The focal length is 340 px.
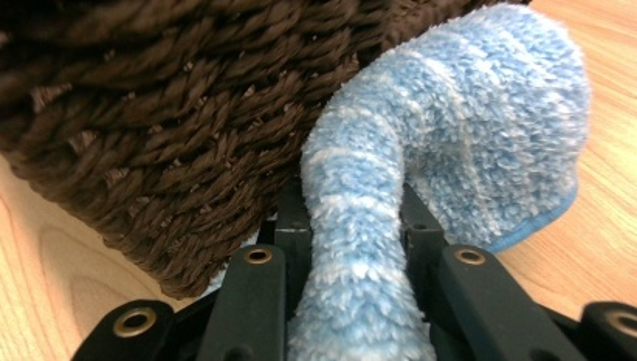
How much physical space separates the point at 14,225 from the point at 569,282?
9.14 inches

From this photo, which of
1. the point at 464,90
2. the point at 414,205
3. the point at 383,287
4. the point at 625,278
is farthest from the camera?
the point at 625,278

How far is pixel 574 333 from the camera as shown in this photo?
0.203 feet

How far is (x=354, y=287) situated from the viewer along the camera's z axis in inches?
2.57

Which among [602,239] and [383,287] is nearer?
[383,287]

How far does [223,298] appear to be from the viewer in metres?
0.058

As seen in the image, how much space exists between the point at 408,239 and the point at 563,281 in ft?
0.359

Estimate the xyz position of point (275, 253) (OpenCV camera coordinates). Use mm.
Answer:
(-9, 15, 71)

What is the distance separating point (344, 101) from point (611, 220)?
0.152 meters

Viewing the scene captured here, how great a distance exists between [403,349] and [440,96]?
0.064 metres

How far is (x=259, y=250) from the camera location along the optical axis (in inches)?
2.84

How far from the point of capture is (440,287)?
0.071 meters

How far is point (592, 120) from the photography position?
19.4 centimetres

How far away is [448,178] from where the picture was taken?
0.343 feet

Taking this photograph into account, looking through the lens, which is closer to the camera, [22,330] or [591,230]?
[22,330]

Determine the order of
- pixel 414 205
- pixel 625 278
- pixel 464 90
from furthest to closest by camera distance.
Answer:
pixel 625 278
pixel 464 90
pixel 414 205

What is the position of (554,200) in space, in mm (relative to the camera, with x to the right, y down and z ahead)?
(75, 6, 107)

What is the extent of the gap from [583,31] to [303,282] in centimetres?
28.5

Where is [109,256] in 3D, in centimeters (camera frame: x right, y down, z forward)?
(-8.4, 3.1, 13.3)

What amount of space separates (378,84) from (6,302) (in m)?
0.152

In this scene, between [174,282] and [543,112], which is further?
[174,282]

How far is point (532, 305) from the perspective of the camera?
5.7 centimetres

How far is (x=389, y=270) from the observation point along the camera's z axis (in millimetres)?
68
